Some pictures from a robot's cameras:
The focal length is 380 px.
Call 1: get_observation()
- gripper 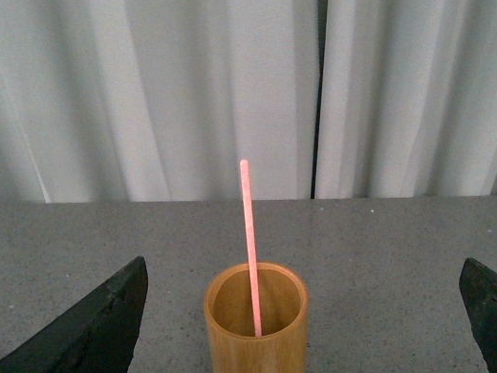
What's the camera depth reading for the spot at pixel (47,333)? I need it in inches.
Approximately 2.9in.
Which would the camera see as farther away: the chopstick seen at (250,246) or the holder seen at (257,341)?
The chopstick.
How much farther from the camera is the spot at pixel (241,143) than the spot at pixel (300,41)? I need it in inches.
Approximately 3.5in.
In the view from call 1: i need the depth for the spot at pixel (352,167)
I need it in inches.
Approximately 24.8in.
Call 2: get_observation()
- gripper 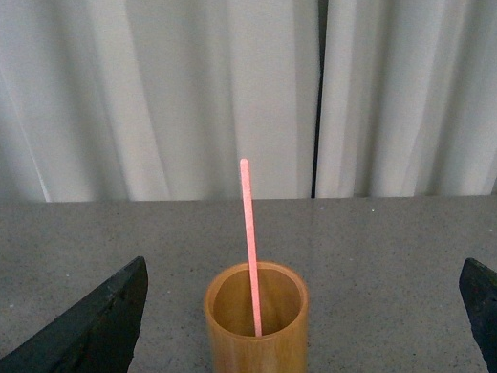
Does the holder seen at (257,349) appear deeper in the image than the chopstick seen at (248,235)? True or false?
False.
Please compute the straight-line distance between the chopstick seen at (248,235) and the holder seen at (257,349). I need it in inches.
Approximately 3.5in.
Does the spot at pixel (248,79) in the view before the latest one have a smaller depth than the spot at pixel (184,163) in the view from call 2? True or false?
True.
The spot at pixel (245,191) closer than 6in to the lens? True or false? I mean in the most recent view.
False.
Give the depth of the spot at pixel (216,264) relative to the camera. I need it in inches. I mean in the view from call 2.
Approximately 20.3in.
